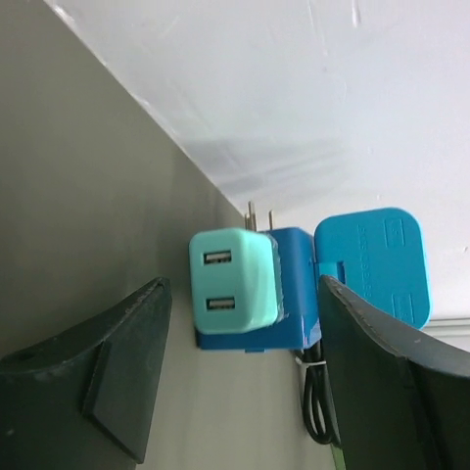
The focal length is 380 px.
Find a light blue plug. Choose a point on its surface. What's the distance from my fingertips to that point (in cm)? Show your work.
Where the fingertips would meet: pixel (242, 285), depth ≈ 14.9 cm
Light blue plug: pixel (231, 259), depth ≈ 14.9 cm
Ahead = object depth - fingertip depth = 14.9 - 14.9 = 0.0 cm
Right of the fingertips ≈ -0.4 cm
Down from the fingertips ≈ -1.0 cm
Straight-line distance = √(ahead² + right² + down²) = √(0.0² + (-0.4)² + (-1.0)²) = 1.1 cm
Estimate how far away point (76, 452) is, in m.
0.072
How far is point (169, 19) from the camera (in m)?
0.134
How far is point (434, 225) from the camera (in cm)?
29.9
